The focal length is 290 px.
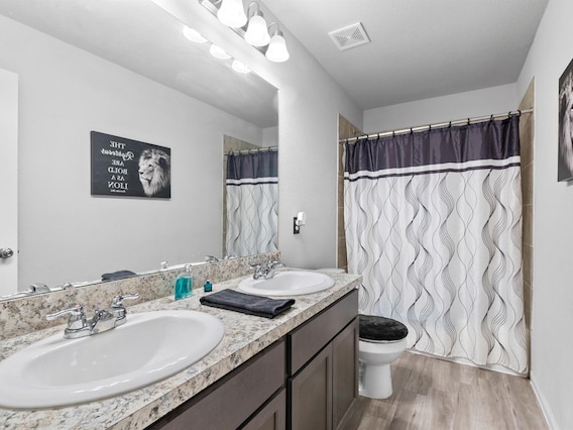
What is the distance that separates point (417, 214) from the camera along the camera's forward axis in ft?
7.79

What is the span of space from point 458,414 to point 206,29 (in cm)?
251

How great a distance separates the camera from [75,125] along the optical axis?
0.95 meters

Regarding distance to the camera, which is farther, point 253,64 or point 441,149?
point 441,149

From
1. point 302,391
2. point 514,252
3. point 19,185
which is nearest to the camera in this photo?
point 19,185

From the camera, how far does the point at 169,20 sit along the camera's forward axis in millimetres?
1276

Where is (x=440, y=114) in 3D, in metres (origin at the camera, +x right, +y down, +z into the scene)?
(1.59, -1.03, 2.95)

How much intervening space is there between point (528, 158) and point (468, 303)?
1.15 meters

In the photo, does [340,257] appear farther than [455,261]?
Yes

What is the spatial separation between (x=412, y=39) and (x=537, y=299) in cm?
193

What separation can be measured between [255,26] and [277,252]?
4.19 feet

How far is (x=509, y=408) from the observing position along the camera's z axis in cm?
171

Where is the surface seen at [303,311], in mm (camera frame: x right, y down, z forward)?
(62, 353, 1067)

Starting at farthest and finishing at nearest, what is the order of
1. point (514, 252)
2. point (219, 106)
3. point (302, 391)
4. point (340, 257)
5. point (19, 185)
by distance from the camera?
point (340, 257), point (514, 252), point (219, 106), point (302, 391), point (19, 185)

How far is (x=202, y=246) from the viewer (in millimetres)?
1431

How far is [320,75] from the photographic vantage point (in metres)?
2.41

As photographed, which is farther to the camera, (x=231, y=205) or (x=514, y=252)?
(x=514, y=252)

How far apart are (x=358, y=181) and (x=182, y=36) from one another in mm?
1793

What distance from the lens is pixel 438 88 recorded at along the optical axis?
2.76 metres

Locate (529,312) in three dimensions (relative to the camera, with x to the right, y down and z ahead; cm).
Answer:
(173, 70, 202)

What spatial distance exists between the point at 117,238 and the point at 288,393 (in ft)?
2.68

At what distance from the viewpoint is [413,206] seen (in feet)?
7.84

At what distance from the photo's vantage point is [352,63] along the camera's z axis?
236 cm
